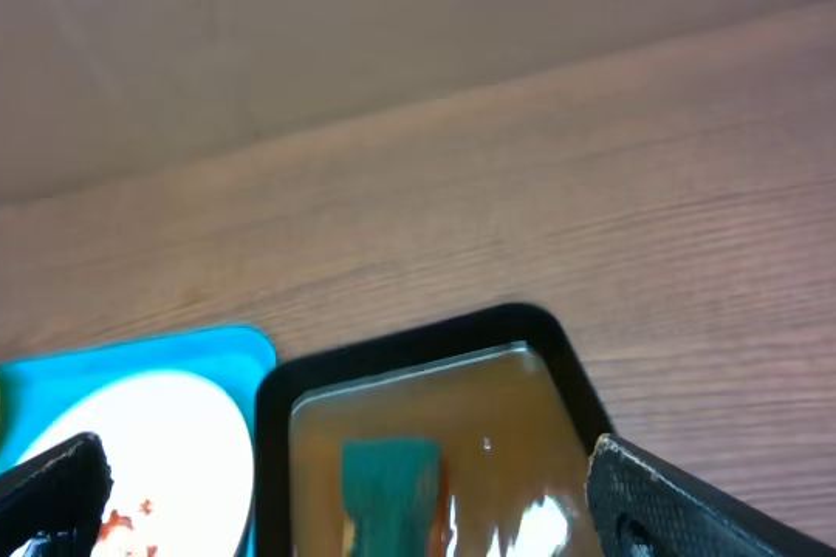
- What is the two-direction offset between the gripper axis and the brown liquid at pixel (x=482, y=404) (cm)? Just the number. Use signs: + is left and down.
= (-8.2, 12.7)
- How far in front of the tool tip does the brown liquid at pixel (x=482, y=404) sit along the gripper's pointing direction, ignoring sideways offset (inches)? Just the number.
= 6.9
